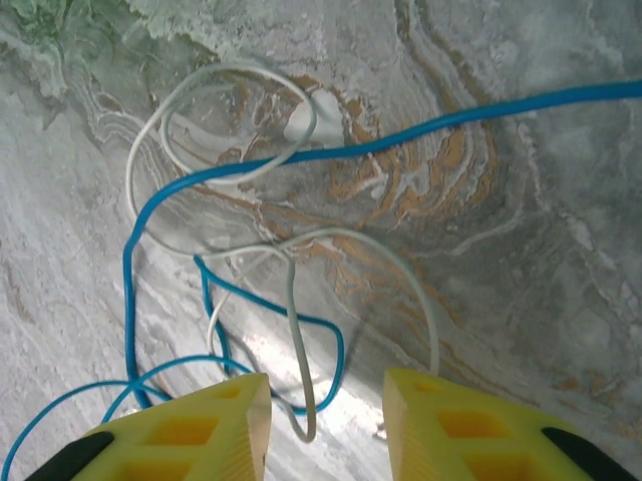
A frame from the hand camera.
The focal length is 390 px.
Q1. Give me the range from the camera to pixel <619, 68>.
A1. 3.5 in

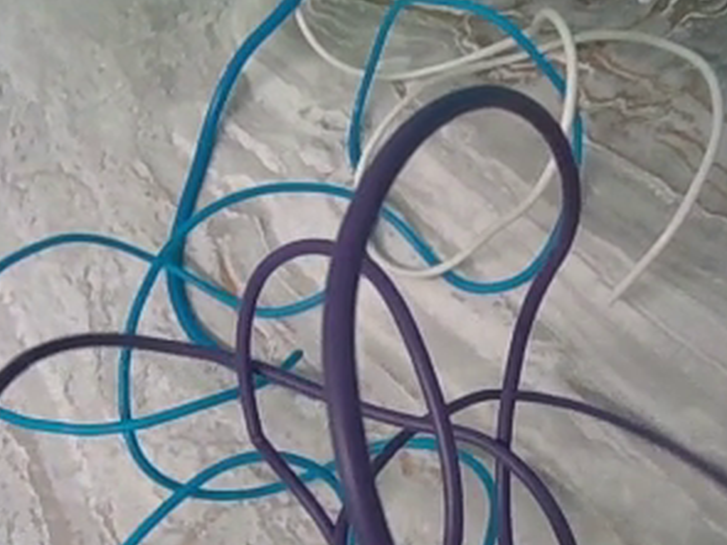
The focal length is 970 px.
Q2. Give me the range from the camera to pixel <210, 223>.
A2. 8.7 in

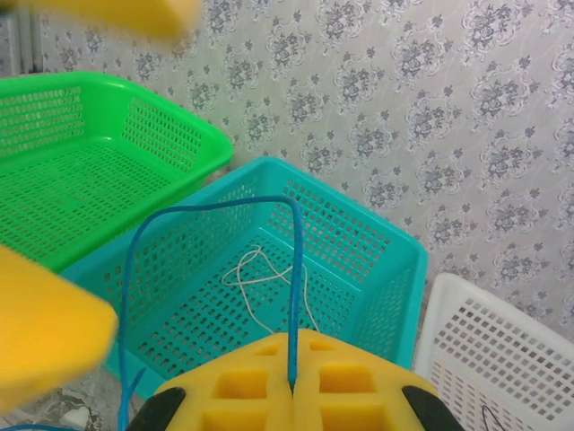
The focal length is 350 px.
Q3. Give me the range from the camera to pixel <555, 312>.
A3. 21.4 in

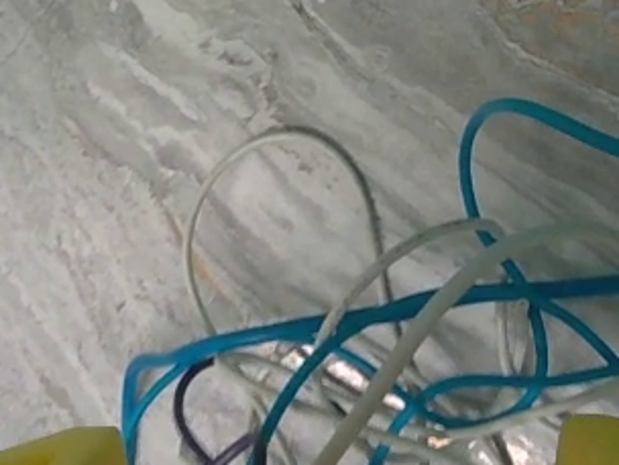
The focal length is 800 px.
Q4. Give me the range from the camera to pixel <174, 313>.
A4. 6.9 in

